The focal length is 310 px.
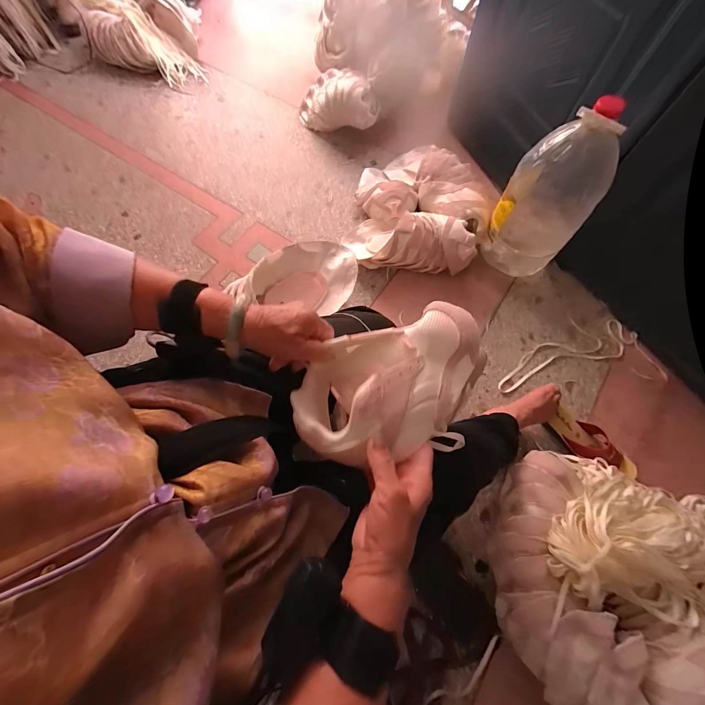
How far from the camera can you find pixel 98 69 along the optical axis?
1.23 m

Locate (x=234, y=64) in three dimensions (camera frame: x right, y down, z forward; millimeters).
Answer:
(-530, -1296, 1393)

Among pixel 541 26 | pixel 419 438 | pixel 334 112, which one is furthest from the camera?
pixel 334 112

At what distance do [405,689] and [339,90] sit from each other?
60.92 inches

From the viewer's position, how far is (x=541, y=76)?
0.78m

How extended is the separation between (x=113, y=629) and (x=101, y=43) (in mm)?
1887

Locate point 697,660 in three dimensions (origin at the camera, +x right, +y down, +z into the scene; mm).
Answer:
(542, 485, 487)

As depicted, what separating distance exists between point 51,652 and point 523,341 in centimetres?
93.2

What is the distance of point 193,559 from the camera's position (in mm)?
179

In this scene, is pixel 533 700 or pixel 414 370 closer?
pixel 414 370

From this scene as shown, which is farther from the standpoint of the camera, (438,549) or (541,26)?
(541,26)

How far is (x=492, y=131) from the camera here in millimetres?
979

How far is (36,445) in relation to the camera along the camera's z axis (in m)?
0.15

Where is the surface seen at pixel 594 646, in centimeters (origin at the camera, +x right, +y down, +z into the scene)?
(37.8, 45.9, 48.4)

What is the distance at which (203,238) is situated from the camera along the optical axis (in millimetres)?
1015

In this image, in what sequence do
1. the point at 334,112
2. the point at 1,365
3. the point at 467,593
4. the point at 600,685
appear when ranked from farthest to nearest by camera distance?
the point at 334,112
the point at 467,593
the point at 600,685
the point at 1,365

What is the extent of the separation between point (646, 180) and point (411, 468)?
85.8 cm

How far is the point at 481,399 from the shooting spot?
2.584 feet

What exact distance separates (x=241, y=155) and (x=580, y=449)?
135.8cm

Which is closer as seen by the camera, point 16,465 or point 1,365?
point 16,465

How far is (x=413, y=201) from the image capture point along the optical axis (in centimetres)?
92.2

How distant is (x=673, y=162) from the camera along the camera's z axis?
64.0 cm

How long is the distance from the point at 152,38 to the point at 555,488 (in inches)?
77.63
